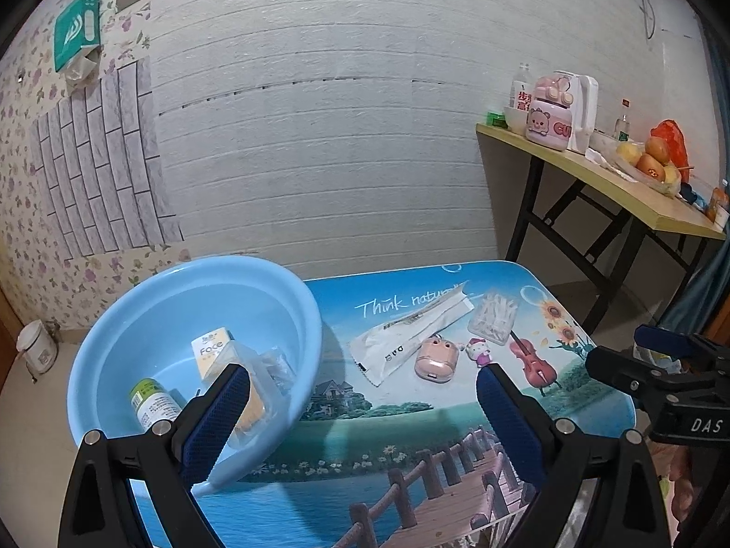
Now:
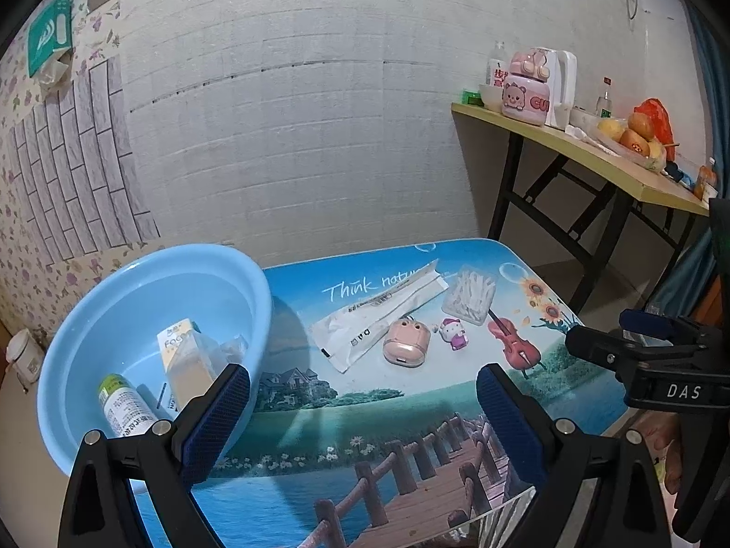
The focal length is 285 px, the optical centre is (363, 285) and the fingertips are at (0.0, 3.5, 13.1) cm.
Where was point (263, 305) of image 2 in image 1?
[311, 321]
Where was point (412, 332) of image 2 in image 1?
[442, 350]
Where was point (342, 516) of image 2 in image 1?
[375, 519]
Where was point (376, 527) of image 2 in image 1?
[405, 529]
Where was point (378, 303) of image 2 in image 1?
[411, 321]
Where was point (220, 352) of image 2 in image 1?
[260, 362]
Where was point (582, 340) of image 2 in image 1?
[605, 366]
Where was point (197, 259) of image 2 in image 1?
[234, 270]
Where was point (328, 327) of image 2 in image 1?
[365, 343]
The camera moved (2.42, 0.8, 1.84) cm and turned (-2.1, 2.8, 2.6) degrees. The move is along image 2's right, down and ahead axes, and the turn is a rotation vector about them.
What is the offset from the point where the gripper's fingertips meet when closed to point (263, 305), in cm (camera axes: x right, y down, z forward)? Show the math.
Same point in image 1: (311, 321)
Lens distortion: too large to triangulate
Estimated depth ≈ 19.2 cm
Right of the camera ≈ -7.0 cm
Down from the camera ≈ 1.4 cm
Offset = (right, down, depth) − fingertips = (-7.0, 1.4, 19.2) − (0.0, 3.5, 13.1) = (-7.0, -2.1, 6.1) cm
Would the fingertips close on that exact spot? no
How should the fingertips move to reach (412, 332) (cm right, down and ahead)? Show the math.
Same point in image 1: (442, 350)
Lens distortion: too large to triangulate
Estimated depth ≈ 26.4 cm
Right of the camera ≈ 4.6 cm
Down from the camera ≈ 4.5 cm
Offset = (right, down, depth) − fingertips = (4.6, 4.5, 26.4) − (0.0, 3.5, 13.1) = (4.6, 1.0, 13.3) cm
Would the fingertips close on that exact spot? no
